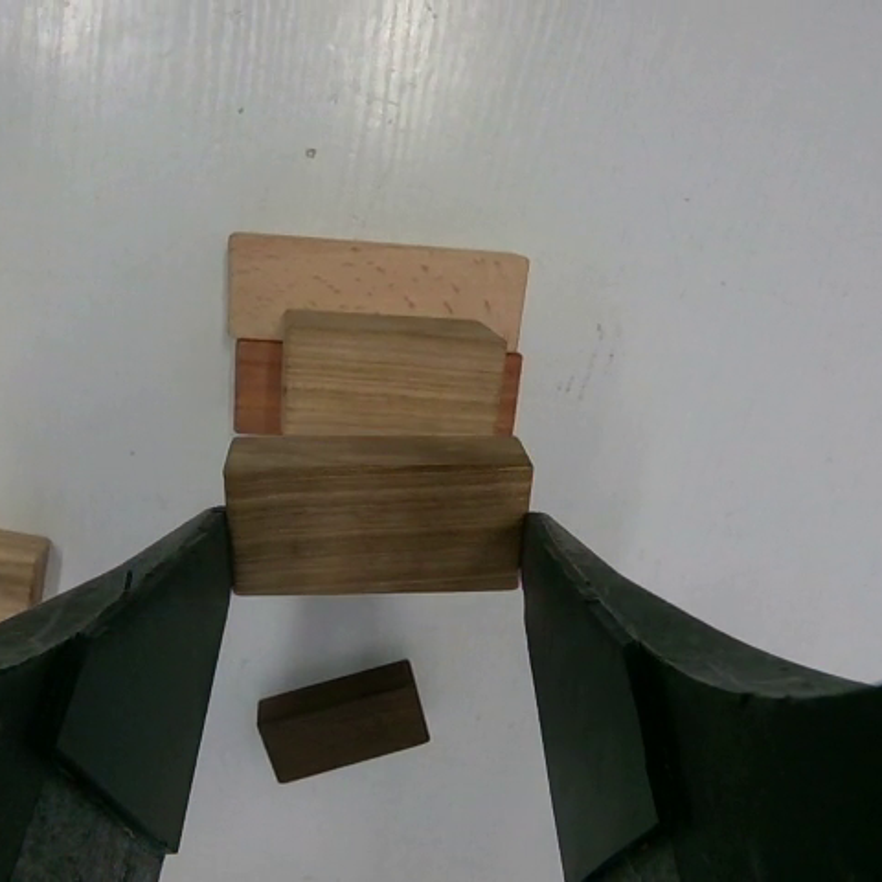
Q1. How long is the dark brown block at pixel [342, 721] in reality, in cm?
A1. 5.9 cm

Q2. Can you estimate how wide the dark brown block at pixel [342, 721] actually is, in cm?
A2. 3.2 cm

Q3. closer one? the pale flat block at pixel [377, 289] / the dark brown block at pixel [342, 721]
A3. The pale flat block

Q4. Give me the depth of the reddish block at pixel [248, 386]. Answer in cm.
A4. 22.0 cm

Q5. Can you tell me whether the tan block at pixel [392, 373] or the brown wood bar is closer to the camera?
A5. The brown wood bar

